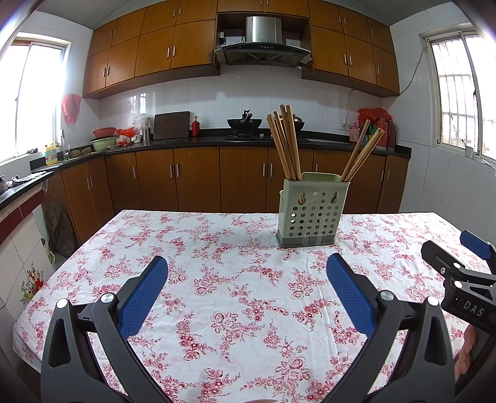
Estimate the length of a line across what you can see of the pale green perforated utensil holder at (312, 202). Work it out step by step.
Physical span ≈ 14.9 cm
Opposite edges: (309, 246), (315, 172)
Span in pixels = √((315 − 309)² + (246 − 172)²) = 74 px
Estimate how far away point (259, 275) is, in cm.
29.1
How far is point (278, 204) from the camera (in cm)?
155.1
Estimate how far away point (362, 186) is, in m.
1.498
